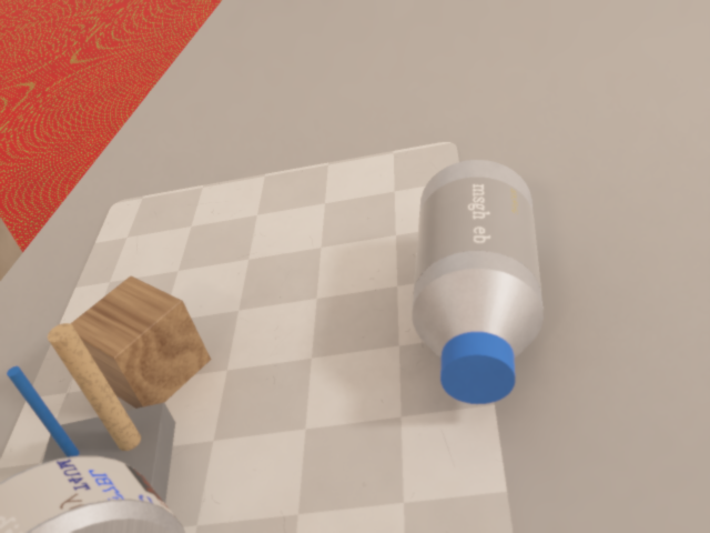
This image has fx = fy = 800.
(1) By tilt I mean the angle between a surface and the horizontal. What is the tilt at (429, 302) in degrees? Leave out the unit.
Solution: 55
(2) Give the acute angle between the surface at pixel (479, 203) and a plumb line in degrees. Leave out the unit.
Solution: 79
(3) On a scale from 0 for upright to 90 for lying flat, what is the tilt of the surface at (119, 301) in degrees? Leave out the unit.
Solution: 90
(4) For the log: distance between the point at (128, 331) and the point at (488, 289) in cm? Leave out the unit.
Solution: 17
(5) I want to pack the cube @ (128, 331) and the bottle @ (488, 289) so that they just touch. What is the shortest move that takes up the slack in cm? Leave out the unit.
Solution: 11
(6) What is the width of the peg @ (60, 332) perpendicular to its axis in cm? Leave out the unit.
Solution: 1
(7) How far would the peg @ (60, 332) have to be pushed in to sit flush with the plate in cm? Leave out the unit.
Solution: 7
